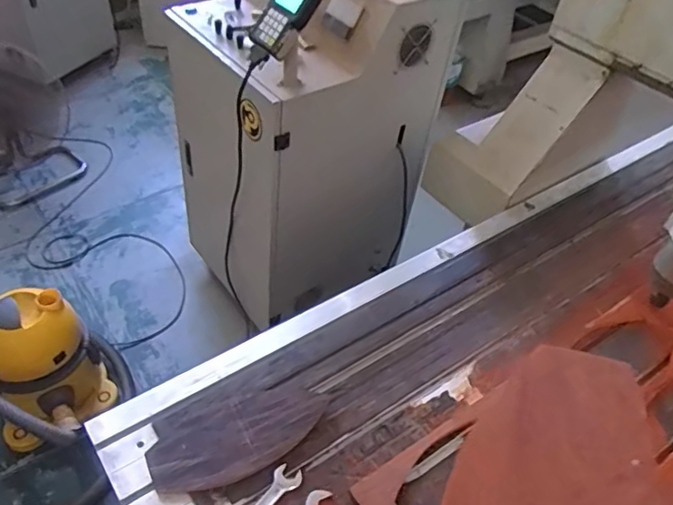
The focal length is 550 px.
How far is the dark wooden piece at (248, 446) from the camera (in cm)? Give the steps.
Edges: (148, 470), (327, 405)
Actual size ≈ 29.4 cm
Size in the image = √((327 - 148)² + (470 - 405)²) = 190 px
Distance = focal length · actual size / size in the image = 550 · 29.4 / 190 = 85.1 cm
